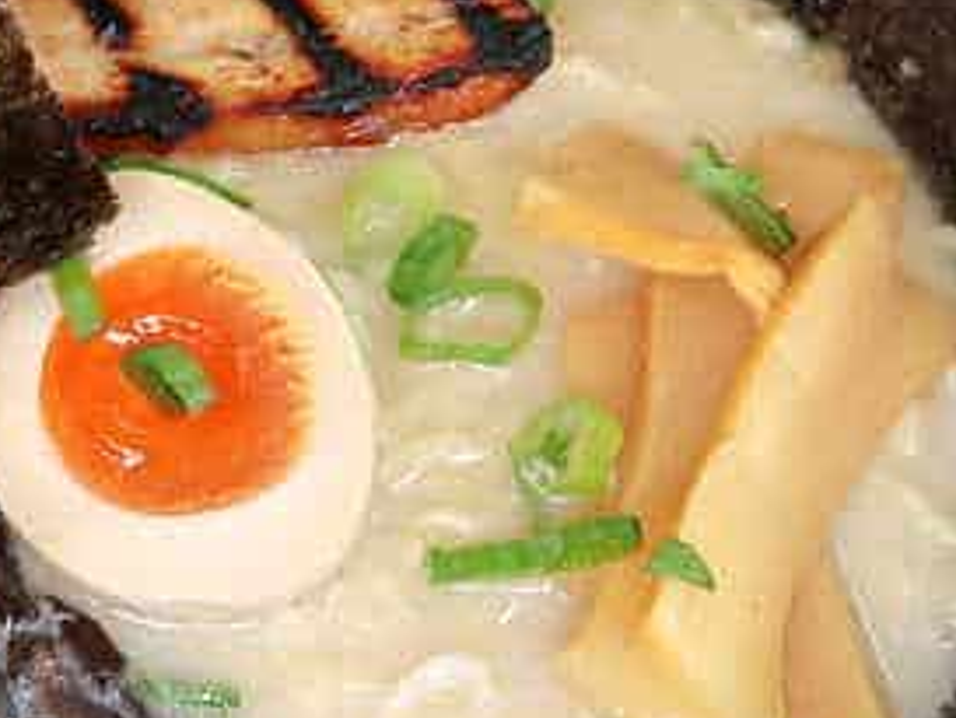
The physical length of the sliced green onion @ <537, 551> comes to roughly 2.4 cm.
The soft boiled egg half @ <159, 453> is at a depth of 31.8 cm.
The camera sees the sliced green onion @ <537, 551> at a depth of 30.3 cm.
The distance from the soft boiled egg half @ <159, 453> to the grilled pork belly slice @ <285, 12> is 6.1 cm.
